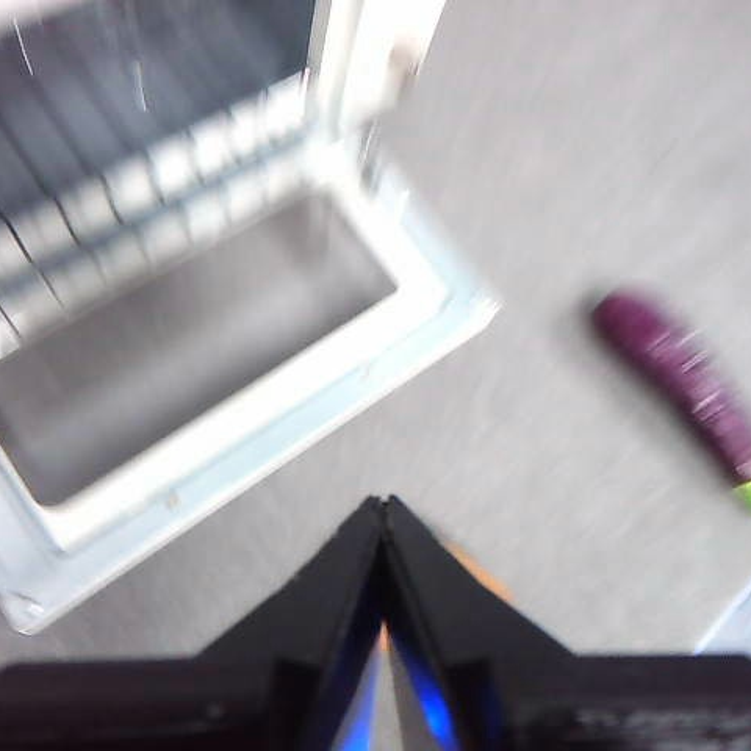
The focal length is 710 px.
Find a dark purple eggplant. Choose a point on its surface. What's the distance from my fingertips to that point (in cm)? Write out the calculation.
Where the fingertips would meet: at (386, 547), depth ≈ 12.3 cm
Dark purple eggplant: at (682, 393), depth ≈ 45.5 cm
Ahead = object depth - fingertip depth = 45.5 - 12.3 = 33.2 cm
Right of the fingertips ≈ 19.2 cm
Down from the fingertips ≈ -1.9 cm
Distance = √(ahead² + right² + down²) = √(33.2² + 19.2² + (-1.9)²) = 38.4 cm
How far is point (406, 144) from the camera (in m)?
0.492
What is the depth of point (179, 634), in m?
0.386
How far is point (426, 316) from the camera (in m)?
0.411
